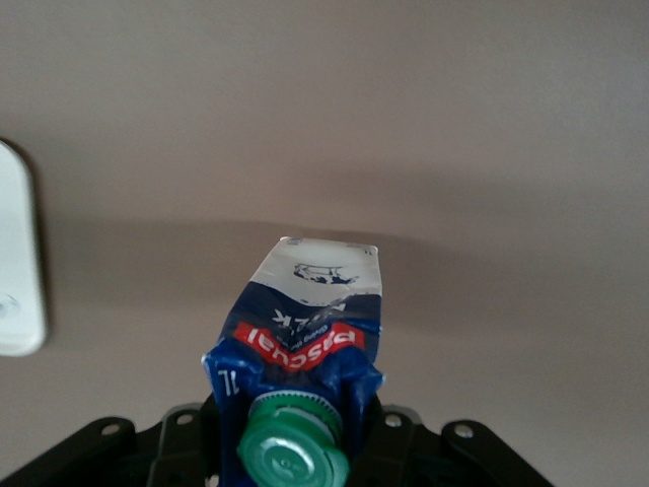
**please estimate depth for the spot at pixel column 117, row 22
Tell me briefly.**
309 mm, roughly.

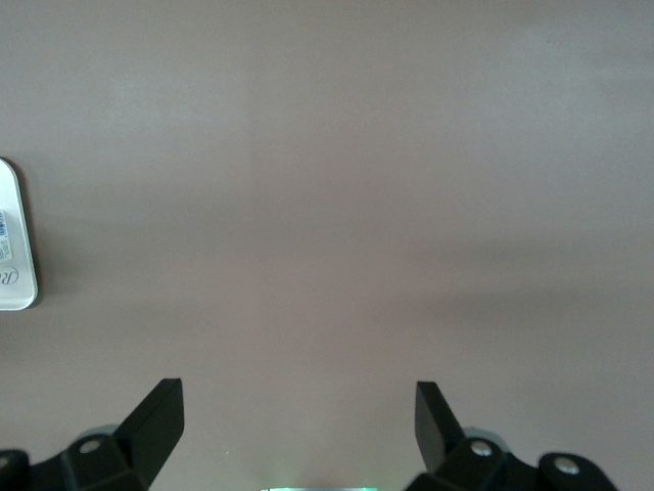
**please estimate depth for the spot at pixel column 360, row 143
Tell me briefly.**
524 mm, roughly.

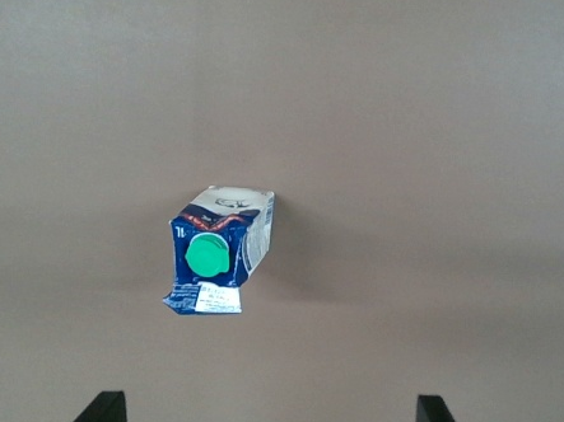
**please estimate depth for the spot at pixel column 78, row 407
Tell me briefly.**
637 mm, roughly.

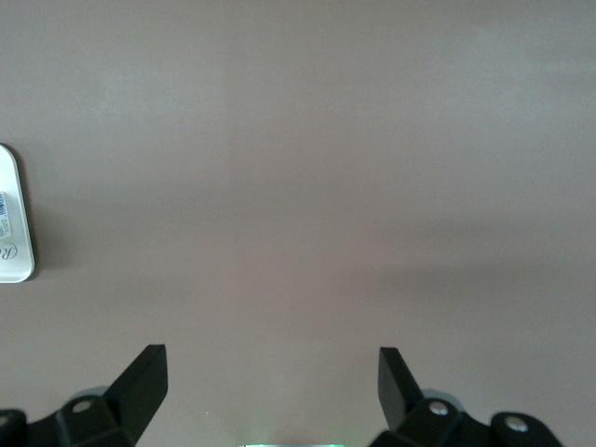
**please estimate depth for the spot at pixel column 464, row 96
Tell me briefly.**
512 mm, roughly.

